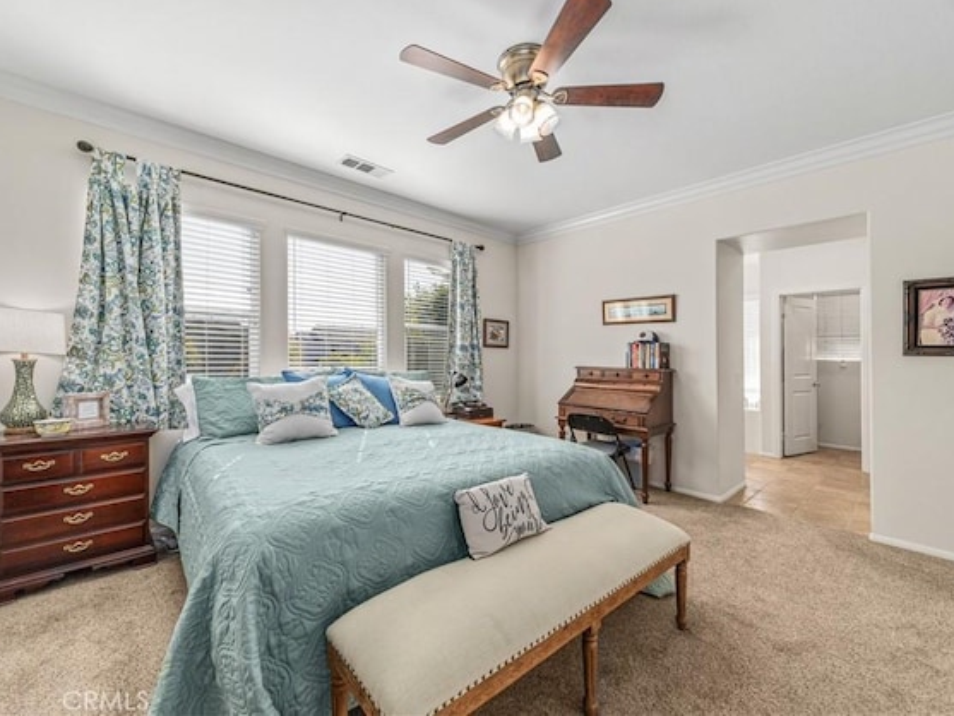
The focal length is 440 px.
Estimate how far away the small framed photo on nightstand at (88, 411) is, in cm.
247.1
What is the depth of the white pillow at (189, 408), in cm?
274.0
